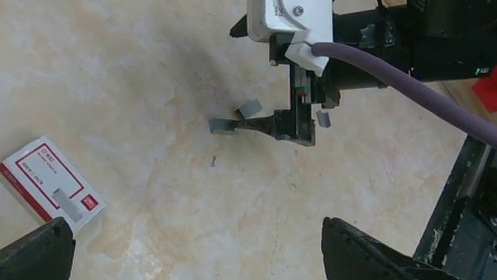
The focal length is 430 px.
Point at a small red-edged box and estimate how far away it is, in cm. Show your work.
Pixel: (39, 172)
Edges: (19, 149), (85, 223)
Size in pixels = sqrt((85 - 19)^2 + (223 - 149)^2) = 99 px
Actual size: about 6.7 cm
Depth = focal length * actual size / size in pixels = 430 * 6.7 / 99 = 29.1 cm
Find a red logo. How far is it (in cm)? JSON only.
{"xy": [89, 202], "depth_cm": 30.1}
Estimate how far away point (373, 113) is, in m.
0.56
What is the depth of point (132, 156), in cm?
34.8
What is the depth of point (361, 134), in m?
0.53
